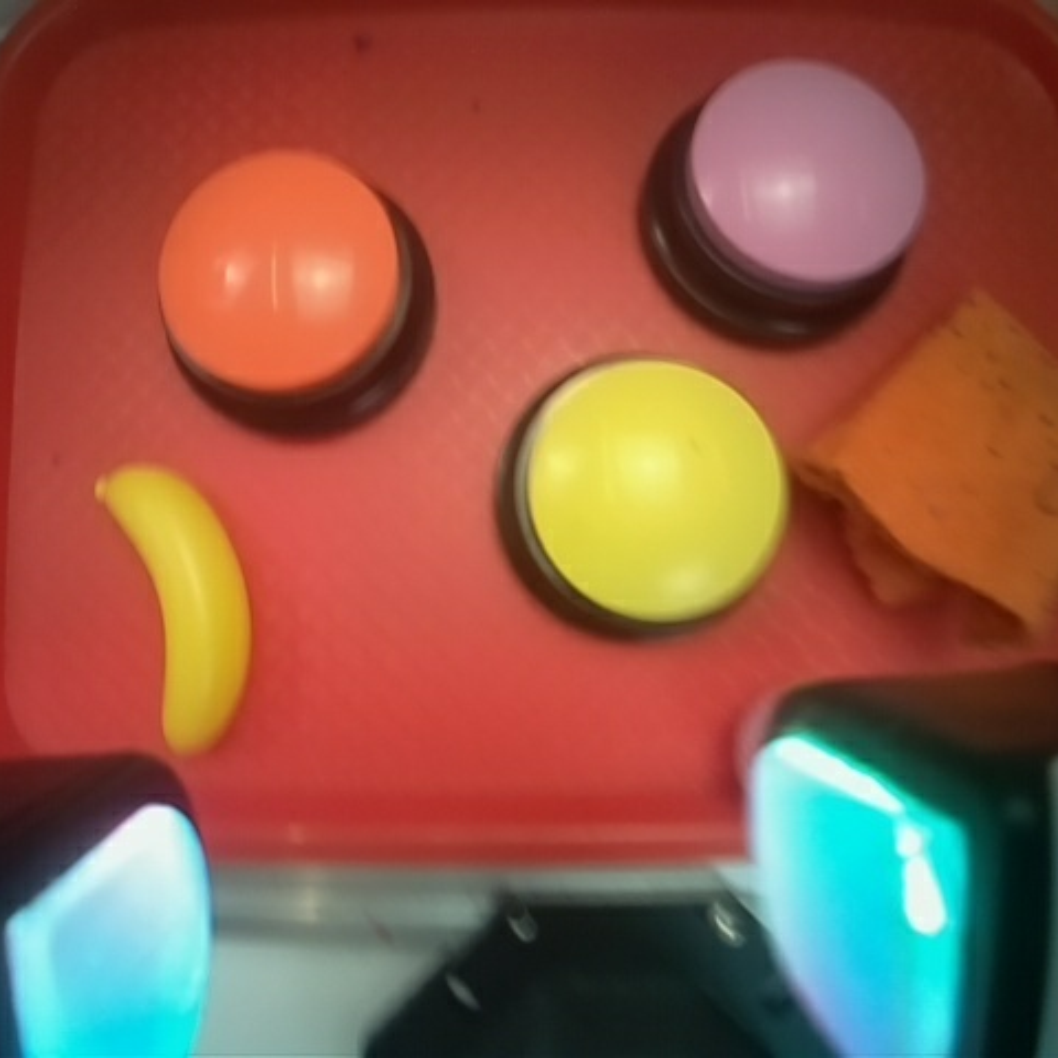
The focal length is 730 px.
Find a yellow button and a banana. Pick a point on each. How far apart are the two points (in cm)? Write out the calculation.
Yellow button: pixel (653, 479), depth ≈ 19.7 cm
Banana: pixel (173, 527), depth ≈ 21.2 cm
Difference across the image ≈ 13.8 cm
Depth difference = 21.2 - 19.7 = 1.5 cm
Straight-line distance = √(difference across the image² + depth difference²) = √(13.8² + 1.5²) = 13.9 cm
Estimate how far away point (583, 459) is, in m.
0.200
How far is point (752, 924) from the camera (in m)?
0.204
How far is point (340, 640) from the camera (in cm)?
22.7
